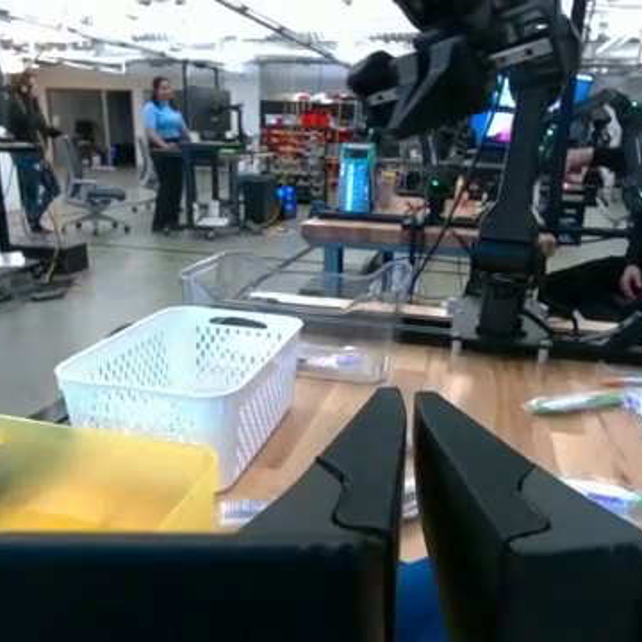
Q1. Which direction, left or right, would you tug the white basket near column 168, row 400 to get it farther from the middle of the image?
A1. Left

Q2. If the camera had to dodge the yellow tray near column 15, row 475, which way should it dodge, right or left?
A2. Right

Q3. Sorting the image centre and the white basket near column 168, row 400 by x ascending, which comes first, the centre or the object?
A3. The object

